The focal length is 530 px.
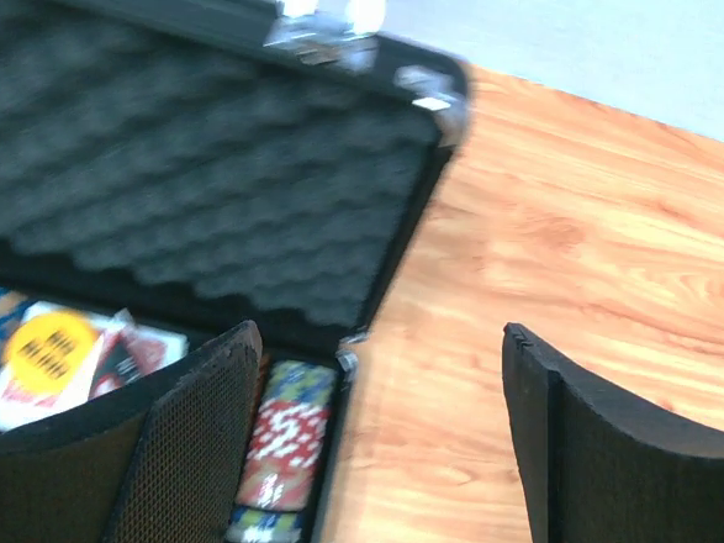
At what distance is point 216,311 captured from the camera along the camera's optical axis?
0.334 metres

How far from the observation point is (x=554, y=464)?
0.098m

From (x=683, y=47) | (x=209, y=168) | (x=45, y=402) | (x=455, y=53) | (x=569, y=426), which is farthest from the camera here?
(x=455, y=53)

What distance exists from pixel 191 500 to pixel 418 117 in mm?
128

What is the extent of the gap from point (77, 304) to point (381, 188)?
0.726 feet

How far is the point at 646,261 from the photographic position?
1.406 ft

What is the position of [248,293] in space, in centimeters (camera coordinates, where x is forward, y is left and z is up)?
(32.3, 6.7, -1.3)

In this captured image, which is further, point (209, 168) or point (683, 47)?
point (683, 47)

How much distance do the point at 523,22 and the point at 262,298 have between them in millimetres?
299

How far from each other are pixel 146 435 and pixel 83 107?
17.3 cm

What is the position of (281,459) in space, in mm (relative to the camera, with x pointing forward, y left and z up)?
(307, 45, -107)

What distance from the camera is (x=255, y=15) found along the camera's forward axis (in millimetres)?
162

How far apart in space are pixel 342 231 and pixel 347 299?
0.065 metres

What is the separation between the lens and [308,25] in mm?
160

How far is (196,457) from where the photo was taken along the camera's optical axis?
10.6 centimetres

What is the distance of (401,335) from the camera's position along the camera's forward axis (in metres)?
0.385

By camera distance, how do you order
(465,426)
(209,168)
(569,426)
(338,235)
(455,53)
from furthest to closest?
(455,53)
(465,426)
(338,235)
(209,168)
(569,426)

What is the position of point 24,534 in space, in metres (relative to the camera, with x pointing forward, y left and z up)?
(0.062, 0.038, -0.029)

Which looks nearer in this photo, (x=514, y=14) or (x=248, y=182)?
(x=248, y=182)

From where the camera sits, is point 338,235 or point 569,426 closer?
point 569,426

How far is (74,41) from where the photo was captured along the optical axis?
0.606 ft

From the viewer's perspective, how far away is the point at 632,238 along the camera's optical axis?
1.418 ft

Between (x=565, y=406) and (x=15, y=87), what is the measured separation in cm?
22.8
